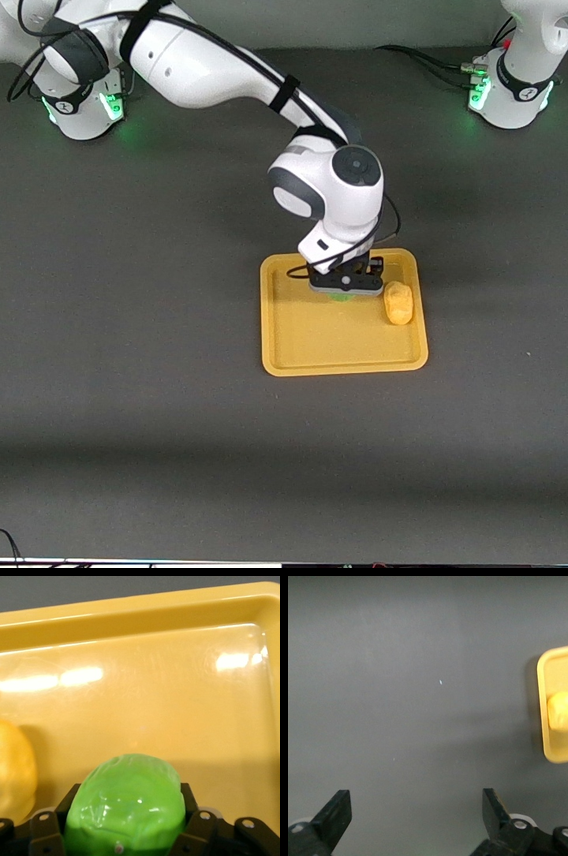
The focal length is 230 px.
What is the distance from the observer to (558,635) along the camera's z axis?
50.0cm

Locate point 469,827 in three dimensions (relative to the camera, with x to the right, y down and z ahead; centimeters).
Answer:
(11.3, 30.1, 60.4)

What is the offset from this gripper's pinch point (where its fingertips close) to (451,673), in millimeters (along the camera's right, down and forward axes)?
(63, -163, 361)

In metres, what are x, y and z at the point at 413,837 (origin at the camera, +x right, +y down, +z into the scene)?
(-0.041, 0.335, 0.616)

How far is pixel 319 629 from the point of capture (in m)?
0.516

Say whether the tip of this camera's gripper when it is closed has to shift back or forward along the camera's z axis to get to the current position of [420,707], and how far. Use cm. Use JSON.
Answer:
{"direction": "forward", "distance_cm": 38.0}

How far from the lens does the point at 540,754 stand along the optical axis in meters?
0.557

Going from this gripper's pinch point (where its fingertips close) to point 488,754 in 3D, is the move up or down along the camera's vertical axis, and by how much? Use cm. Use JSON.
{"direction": "down", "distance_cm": 3.3}

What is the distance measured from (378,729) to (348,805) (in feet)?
1.371

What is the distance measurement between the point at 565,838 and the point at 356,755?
0.540 m

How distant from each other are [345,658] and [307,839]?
0.490 metres

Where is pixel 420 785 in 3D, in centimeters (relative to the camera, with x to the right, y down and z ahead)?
(-1.9, 17.9, 58.4)

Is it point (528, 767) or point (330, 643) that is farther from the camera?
point (528, 767)

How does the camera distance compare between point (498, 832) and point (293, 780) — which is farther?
point (293, 780)

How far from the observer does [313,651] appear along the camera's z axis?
0.526 metres

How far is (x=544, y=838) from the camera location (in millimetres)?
100

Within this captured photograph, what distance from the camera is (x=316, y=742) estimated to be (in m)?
0.570

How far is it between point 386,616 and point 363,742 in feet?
0.991

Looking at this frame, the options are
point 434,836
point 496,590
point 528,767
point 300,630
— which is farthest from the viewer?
point 434,836

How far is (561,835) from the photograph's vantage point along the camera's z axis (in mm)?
94

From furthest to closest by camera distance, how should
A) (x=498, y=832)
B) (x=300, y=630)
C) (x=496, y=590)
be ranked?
(x=300, y=630), (x=496, y=590), (x=498, y=832)

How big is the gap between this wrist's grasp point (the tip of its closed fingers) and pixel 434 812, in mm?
477

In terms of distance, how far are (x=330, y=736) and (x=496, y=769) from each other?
425mm

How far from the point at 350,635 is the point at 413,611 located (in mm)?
151

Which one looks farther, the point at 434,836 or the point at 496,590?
the point at 434,836

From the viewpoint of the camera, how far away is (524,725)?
544 mm

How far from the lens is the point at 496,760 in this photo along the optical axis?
1.850 feet
